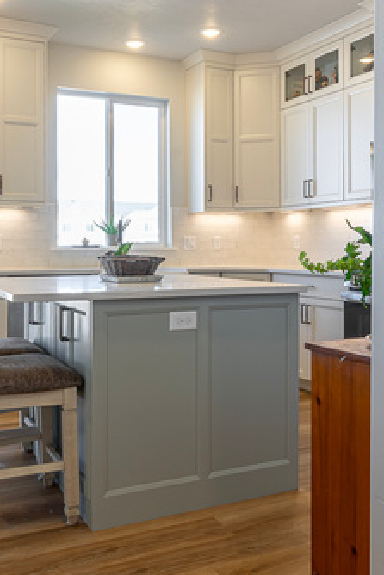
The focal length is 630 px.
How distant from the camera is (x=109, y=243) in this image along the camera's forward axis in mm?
5219

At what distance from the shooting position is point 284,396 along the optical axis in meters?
2.82

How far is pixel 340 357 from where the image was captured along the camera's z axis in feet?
5.32

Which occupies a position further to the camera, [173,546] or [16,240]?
[16,240]

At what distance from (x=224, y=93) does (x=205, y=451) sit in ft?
11.8

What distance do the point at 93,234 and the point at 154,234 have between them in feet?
1.88

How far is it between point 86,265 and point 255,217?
5.55ft

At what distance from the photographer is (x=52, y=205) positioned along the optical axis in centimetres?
505

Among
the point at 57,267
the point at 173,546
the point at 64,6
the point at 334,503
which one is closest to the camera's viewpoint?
the point at 334,503

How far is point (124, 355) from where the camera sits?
8.06 feet

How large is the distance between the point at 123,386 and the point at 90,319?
29 centimetres

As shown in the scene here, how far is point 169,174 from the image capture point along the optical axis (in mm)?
5481

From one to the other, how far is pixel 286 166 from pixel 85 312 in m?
3.29

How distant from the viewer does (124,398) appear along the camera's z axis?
2.46 metres

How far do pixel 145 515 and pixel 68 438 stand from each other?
1.43 feet

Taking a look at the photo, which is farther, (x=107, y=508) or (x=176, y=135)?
(x=176, y=135)

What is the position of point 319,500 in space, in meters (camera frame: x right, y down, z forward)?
(0.34, 0.57, 1.76)

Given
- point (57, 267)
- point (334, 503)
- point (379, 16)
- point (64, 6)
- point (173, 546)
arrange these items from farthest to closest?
point (57, 267)
point (64, 6)
point (173, 546)
point (334, 503)
point (379, 16)

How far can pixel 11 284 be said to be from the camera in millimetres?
2822

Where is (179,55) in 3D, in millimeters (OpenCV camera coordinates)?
(-109, -2045, 5388)

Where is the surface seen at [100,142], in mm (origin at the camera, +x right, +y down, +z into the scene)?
(-781, -1252, 5261)

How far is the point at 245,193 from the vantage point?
17.7 ft

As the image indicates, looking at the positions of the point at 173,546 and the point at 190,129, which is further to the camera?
the point at 190,129
